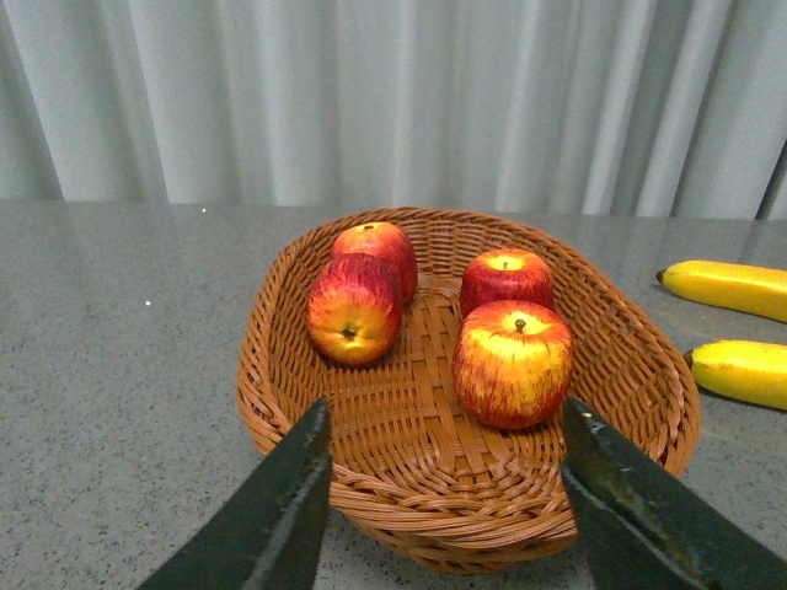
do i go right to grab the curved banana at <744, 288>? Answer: Yes
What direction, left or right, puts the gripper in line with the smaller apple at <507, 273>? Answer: Right
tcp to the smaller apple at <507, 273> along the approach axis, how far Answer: About 22.1 centimetres
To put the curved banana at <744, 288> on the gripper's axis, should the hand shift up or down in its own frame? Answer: Down
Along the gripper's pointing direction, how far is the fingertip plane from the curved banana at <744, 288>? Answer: About 30.0 centimetres
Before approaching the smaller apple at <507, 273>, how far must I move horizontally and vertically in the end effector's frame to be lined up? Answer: Right: 6.9 centimetres / down: 8.1 centimetres
